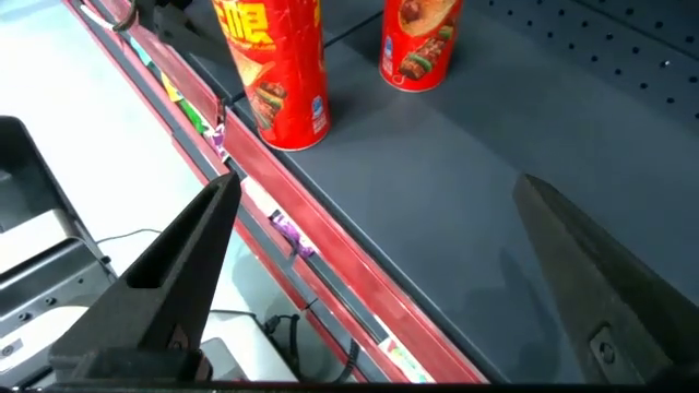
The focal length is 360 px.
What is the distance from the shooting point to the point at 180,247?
93 millimetres

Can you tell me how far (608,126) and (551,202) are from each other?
11.35 inches

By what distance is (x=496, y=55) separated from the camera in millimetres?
368

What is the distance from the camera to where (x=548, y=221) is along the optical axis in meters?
0.103

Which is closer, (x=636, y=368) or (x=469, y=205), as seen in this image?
(x=636, y=368)

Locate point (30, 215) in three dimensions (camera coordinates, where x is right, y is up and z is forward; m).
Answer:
(-0.380, -0.018, 0.428)

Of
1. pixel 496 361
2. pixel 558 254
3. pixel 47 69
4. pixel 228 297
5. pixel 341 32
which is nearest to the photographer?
pixel 558 254

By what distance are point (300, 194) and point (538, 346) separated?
0.202 m

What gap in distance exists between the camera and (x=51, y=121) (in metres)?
1.502

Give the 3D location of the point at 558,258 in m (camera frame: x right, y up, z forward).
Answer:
(0.058, -0.016, 0.098)

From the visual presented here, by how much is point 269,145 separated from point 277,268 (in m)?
0.841

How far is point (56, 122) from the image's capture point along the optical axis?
1.500m

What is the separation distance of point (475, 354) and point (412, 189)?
12.7 cm

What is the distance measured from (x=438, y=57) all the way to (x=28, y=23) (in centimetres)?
226.9

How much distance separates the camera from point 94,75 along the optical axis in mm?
1596

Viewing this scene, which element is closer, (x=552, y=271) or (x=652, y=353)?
(x=652, y=353)

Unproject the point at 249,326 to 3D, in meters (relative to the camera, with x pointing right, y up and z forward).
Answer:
(-0.258, -0.332, 0.940)

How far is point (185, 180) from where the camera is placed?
1.384m

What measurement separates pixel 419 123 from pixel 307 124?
104mm

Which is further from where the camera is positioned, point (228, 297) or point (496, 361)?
point (228, 297)

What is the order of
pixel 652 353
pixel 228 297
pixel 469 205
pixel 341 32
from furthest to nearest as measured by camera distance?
pixel 228 297, pixel 341 32, pixel 469 205, pixel 652 353

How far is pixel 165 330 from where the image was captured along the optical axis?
7.6 cm

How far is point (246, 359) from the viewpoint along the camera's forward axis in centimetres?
90.4
